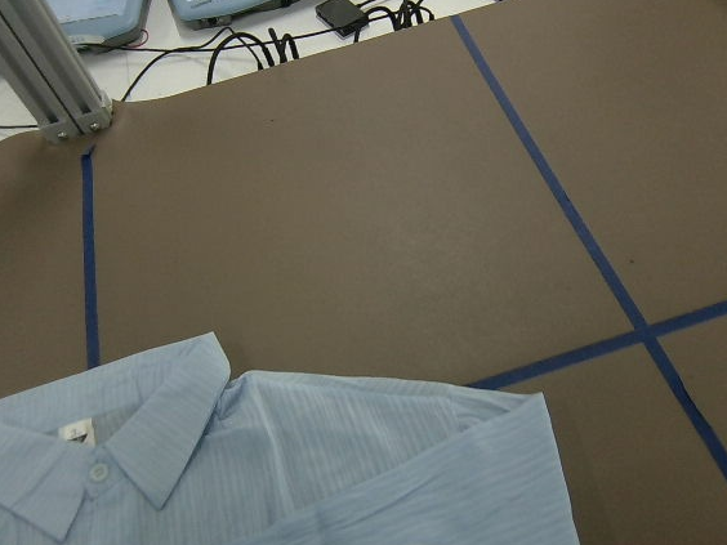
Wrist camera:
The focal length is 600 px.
which nearer the surface at (280, 47) vs the surface at (304, 329) ... The surface at (304, 329).
dist the surface at (280, 47) to the surface at (387, 362) ... 45.4 cm.
distant one of the surface at (521, 307), the surface at (12, 169) ... The surface at (12, 169).
the surface at (321, 7) depth estimate ... 84.1 cm.
distant one of the surface at (387, 362), the surface at (250, 115) ... The surface at (250, 115).
